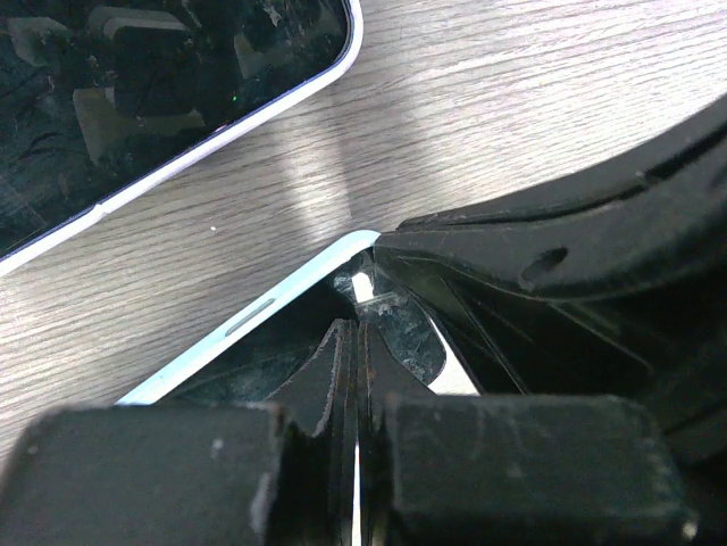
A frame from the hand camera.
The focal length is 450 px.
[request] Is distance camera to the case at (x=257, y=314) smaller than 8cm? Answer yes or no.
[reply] No
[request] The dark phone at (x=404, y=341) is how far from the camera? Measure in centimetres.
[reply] Approximately 17.3cm
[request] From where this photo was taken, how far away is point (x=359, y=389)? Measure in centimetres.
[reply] Approximately 9.0cm
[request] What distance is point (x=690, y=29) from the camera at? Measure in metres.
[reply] Approximately 0.184m
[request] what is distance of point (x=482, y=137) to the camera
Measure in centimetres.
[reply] Approximately 16.1cm
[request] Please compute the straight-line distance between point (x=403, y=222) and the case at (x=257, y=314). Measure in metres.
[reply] Approximately 0.057m
